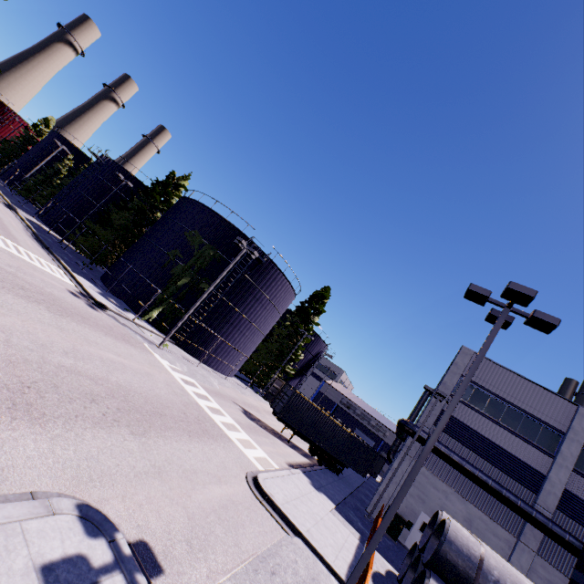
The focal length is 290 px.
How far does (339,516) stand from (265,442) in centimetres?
600

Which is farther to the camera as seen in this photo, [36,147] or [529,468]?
[36,147]

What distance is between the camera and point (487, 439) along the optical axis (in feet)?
70.7

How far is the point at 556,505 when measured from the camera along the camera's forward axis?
18.8 meters

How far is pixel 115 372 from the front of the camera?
12.2 meters

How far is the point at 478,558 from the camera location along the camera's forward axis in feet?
34.0

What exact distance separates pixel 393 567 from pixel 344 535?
418cm

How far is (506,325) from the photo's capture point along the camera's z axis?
9625mm

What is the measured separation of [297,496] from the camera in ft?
44.5

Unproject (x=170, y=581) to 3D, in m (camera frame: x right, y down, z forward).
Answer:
(-2.29, 5.45, 5.50)

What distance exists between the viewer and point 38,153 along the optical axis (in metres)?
50.3

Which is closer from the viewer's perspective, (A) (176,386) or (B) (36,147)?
(A) (176,386)

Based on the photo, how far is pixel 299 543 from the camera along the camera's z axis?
10078mm

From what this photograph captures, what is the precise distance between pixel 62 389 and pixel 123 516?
443cm

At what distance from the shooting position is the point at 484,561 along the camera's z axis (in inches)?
406

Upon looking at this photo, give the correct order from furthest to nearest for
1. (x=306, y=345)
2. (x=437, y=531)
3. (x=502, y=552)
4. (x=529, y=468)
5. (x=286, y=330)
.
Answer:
(x=306, y=345) → (x=286, y=330) → (x=529, y=468) → (x=502, y=552) → (x=437, y=531)

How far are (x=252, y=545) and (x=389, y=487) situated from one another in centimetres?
1739

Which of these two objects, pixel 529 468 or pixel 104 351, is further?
pixel 529 468

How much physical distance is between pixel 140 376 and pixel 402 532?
20.8m

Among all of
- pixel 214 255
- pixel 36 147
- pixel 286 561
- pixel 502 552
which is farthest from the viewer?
pixel 36 147

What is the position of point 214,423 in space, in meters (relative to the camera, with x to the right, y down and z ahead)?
(-4.07, 6.96, 15.41)

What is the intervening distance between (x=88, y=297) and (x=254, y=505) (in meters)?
17.3

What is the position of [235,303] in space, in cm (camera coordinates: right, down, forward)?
(-557, 113, 2898)
